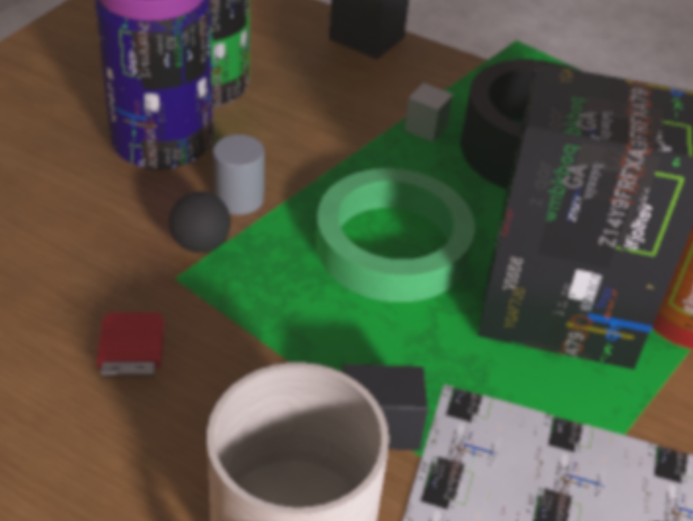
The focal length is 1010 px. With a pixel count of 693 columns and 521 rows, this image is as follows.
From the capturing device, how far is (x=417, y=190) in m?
0.683

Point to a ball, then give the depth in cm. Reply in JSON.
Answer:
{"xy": [200, 222], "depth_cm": 62.7}

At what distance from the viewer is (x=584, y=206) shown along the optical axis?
1.747ft

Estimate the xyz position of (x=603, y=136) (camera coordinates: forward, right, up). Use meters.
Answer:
(0.504, 0.129, 0.063)

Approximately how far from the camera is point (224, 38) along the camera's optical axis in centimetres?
72.5

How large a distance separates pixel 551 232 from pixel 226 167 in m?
0.224

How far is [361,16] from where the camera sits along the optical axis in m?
0.814

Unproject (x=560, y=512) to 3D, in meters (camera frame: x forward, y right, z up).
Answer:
(0.536, 0.113, -0.132)

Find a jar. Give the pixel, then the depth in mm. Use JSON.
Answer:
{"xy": [155, 57], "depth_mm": 641}

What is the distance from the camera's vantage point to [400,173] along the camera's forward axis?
689 millimetres

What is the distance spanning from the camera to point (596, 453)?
0.564 metres

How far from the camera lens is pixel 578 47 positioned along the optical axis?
2.056 metres

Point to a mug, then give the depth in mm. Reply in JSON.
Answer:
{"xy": [294, 463], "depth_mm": 543}

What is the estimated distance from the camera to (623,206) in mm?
527
